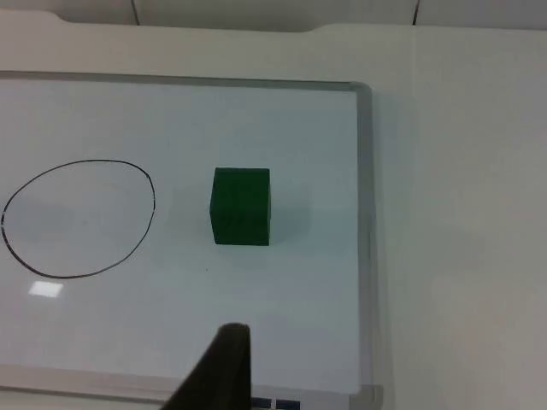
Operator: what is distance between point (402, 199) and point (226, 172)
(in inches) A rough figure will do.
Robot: 7 inches.
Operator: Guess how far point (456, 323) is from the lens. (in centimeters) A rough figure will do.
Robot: 42 centimeters.
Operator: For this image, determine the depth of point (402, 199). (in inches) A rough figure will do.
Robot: 20 inches.
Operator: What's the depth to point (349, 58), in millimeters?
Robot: 652 millimeters.
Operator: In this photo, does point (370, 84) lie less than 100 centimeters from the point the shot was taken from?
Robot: Yes.
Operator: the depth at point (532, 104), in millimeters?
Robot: 581 millimeters.
